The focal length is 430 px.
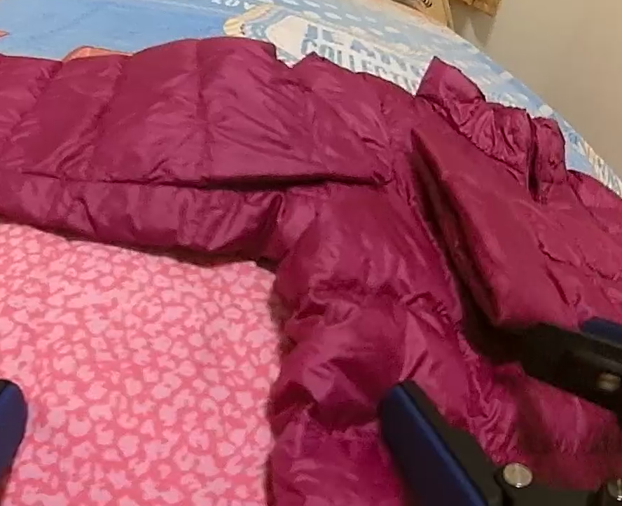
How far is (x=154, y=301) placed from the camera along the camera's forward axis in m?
0.13

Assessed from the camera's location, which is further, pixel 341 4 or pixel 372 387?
pixel 341 4

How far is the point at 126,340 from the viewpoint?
4.61 inches

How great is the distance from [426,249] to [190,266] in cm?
8.9

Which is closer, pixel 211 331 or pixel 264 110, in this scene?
pixel 211 331

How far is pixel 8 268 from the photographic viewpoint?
0.376ft

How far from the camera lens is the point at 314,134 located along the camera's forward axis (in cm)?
18.1

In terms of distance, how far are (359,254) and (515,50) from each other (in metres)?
2.10

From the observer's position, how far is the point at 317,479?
0.301 feet

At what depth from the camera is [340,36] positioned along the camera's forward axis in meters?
0.52

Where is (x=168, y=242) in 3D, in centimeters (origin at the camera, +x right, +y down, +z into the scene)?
(-4.9, -0.4, 14.1)

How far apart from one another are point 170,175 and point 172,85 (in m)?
0.06

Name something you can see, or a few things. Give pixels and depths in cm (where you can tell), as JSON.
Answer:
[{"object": "bed", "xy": [3, 329], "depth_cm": 10.1}, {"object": "magenta puffer jacket", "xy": [185, 148], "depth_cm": 15.5}, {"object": "folded-in sleeve", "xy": [494, 218]}]

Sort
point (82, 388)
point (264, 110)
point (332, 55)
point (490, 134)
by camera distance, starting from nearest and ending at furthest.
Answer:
point (82, 388) < point (264, 110) < point (490, 134) < point (332, 55)

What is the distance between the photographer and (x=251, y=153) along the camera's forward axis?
0.16 meters

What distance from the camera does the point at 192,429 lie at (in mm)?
106

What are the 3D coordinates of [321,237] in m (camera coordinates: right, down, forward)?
(0.004, -0.005, 0.137)

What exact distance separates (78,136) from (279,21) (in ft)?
1.34
